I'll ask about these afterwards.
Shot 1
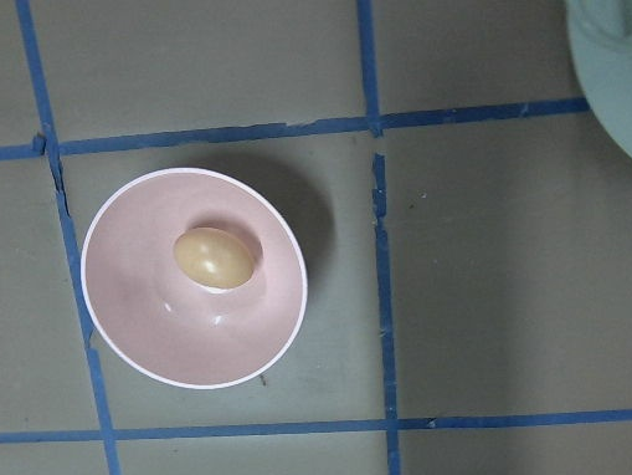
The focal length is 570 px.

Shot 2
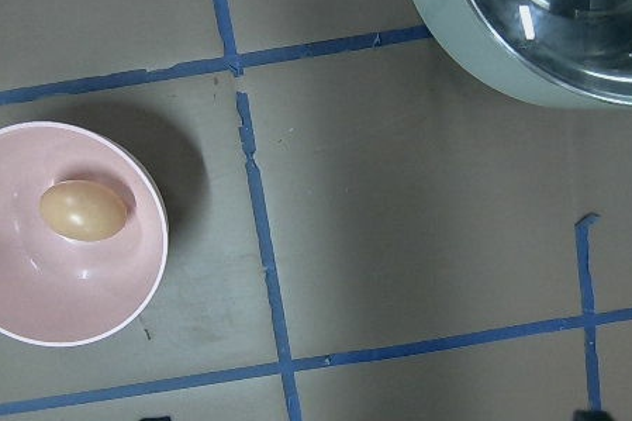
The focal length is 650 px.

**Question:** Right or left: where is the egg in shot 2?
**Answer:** left

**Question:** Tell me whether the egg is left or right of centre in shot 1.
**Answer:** left

